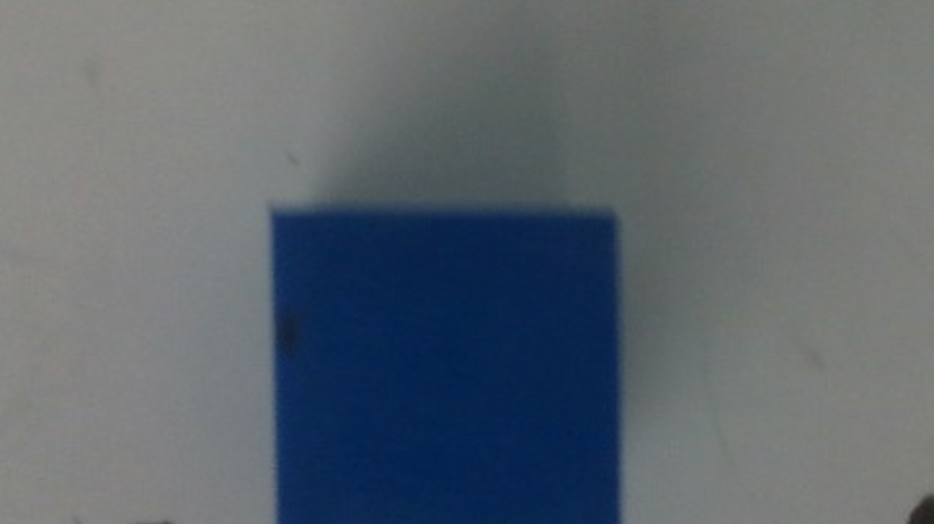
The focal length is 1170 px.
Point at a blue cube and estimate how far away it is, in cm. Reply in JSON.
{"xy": [447, 305], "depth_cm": 16.6}
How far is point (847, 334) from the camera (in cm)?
22.6
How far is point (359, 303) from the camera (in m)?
0.164
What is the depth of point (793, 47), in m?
0.226
